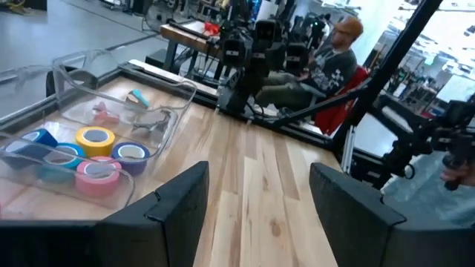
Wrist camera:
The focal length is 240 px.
1. What move in the gripper's own frame would carry the fingertips to the pink roll near x=96, y=185?
Go 21.8 cm to the left, 13.2 cm down and 20.4 cm forward.
